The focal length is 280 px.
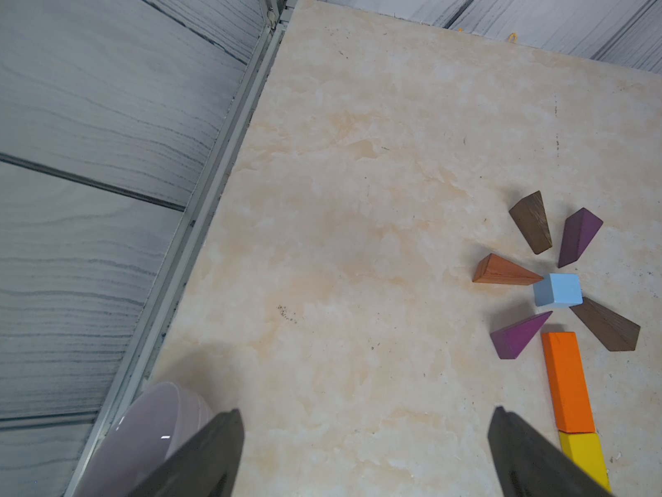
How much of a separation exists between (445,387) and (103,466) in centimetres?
31.0

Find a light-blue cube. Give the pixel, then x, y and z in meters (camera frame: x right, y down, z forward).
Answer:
(558, 288), at (0.232, 0.038, 0.260)

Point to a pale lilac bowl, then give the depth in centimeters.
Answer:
(149,430), 26.1 centimeters

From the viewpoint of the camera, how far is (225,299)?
0.31m

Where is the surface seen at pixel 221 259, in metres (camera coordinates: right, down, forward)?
(-0.120, 0.014, 0.326)

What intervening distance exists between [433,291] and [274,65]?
358mm

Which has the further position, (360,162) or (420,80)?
(420,80)

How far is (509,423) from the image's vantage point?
0.08 metres

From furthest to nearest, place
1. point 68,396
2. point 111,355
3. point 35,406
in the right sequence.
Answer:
point 111,355 > point 68,396 > point 35,406

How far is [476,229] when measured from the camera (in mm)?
314

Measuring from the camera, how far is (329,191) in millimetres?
343

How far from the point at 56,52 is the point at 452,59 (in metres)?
0.43

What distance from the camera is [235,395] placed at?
0.28 m

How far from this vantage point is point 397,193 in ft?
1.10

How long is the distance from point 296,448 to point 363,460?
2.56 inches

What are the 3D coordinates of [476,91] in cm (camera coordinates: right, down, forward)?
(20.2, -20.1, 37.5)

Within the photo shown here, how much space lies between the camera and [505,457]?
76 mm

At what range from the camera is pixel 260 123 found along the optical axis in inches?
14.94

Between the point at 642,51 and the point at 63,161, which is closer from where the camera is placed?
the point at 63,161
